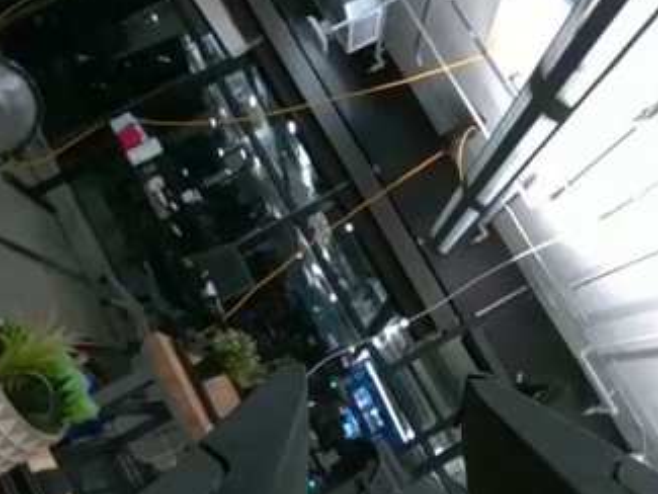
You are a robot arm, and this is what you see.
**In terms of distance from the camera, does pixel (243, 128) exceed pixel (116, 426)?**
Yes.

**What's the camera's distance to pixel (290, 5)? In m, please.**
4.87

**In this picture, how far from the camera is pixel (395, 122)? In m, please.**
4.81

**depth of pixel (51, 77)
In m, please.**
4.60

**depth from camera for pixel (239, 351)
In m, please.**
2.21

